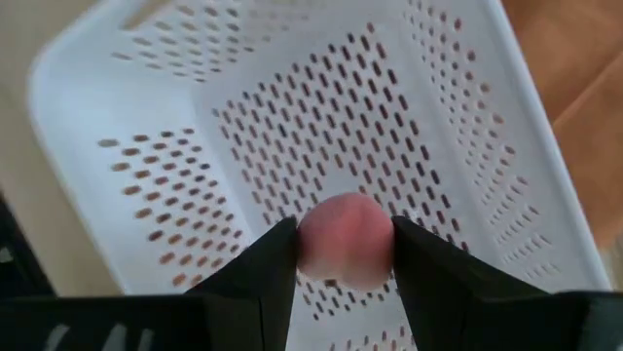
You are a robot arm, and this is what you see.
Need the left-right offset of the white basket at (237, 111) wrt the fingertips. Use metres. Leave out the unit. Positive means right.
-0.058
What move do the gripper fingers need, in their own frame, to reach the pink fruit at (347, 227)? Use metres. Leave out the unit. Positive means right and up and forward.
[-0.002, 0.008, -0.012]
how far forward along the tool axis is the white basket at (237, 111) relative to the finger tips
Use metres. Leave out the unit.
0.089
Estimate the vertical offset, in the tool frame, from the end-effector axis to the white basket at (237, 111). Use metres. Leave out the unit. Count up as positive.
0.026
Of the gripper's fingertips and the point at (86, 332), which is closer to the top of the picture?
the gripper's fingertips
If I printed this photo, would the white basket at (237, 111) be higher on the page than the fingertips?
yes
